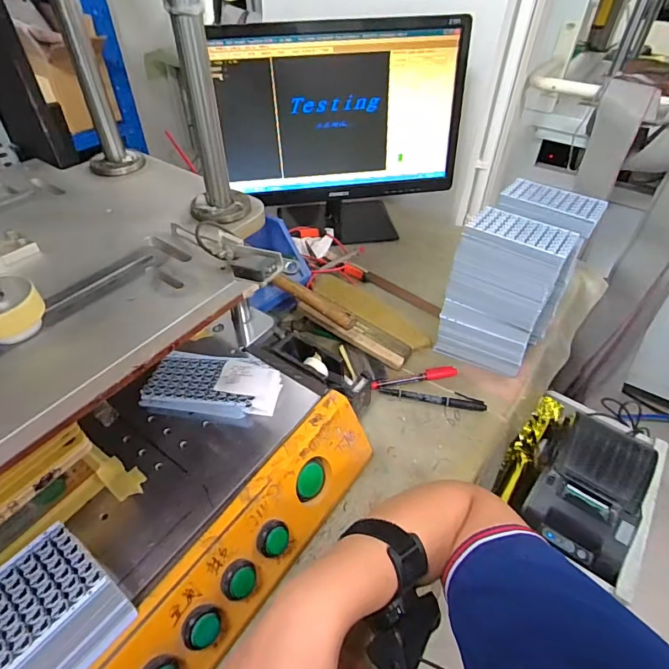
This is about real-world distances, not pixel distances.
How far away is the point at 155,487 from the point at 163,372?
0.131 m

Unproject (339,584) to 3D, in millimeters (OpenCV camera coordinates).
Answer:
(3, 162, 283)

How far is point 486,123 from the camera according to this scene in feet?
2.836

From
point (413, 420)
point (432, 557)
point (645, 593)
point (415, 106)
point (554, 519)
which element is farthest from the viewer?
point (645, 593)

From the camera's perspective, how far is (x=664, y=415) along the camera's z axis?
1507 mm

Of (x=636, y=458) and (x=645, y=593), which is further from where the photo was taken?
(x=645, y=593)

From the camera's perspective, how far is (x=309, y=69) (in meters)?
0.825

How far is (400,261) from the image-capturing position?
1.012 m

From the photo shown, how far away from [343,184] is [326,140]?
12.3 centimetres

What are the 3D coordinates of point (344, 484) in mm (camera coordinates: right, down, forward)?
(11, 166, 484)

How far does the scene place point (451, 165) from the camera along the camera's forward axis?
0.820 m

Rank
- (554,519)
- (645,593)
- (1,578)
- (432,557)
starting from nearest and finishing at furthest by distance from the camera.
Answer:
1. (1,578)
2. (432,557)
3. (554,519)
4. (645,593)

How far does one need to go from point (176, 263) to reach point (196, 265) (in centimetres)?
2.0

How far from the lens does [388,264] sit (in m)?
1.018

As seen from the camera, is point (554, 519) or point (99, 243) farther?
point (554, 519)

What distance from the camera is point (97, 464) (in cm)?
41.8

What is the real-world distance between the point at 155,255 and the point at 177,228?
0.036 meters

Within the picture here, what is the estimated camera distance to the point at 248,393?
466mm

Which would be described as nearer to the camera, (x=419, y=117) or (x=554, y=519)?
(x=554, y=519)

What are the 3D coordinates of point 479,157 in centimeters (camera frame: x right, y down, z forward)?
(30.3, -37.2, 91.7)

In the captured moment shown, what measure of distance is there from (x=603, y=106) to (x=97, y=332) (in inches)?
39.38

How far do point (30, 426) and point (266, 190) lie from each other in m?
0.614

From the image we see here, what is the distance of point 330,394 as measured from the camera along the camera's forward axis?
485 millimetres
